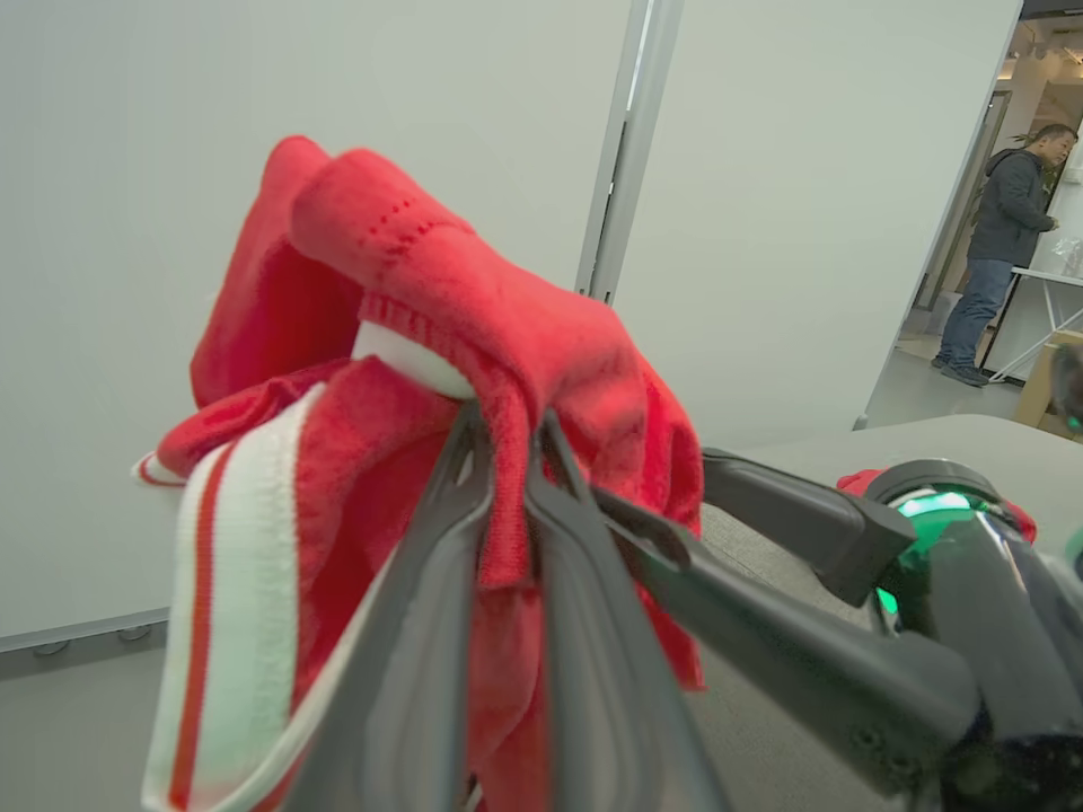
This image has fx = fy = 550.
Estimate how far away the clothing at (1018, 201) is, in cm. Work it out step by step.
Physical size ~ 56.7 cm
Opposite edges: (1005, 260), (1029, 153)
Size in pixels = sqrt((1029 - 1005)**2 + (260 - 153)**2) = 110 px
Distance = focal length * physical size / size in pixels = 550 * 56.7 / 110 = 283.5 cm
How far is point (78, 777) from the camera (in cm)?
53.0
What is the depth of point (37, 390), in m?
0.51
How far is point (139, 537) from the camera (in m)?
0.61
